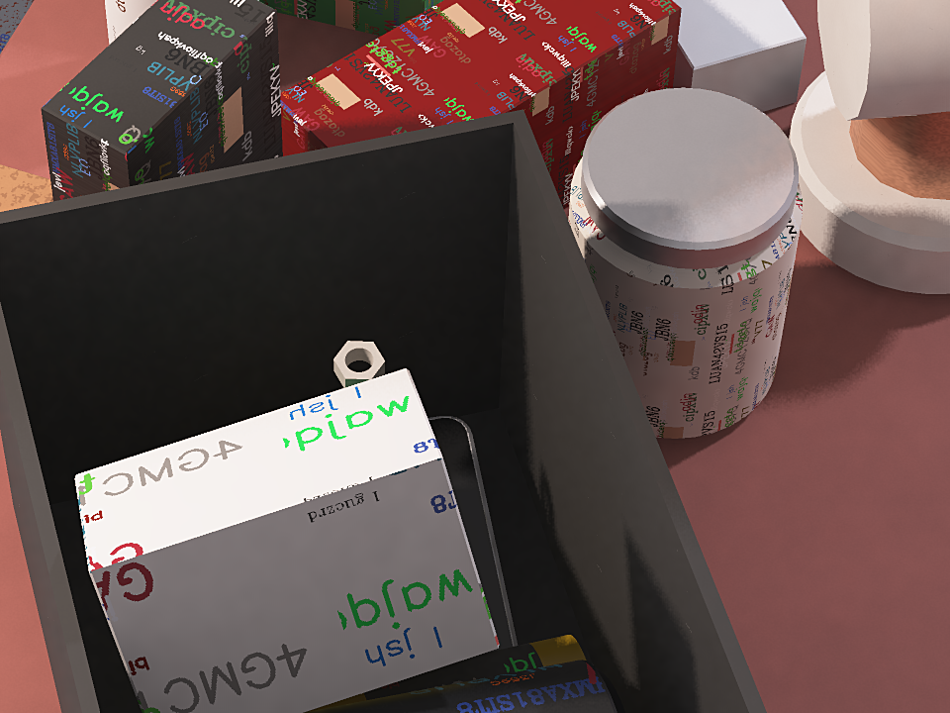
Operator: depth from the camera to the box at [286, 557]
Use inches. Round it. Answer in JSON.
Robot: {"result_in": 36}
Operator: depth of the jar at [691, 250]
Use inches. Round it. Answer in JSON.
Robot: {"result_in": 42}
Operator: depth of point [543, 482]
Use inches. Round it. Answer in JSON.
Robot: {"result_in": 44}
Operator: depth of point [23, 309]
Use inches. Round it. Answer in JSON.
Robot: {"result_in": 41}
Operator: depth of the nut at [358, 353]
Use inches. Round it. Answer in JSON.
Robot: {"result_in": 42}
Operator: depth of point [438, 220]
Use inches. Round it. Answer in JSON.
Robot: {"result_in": 42}
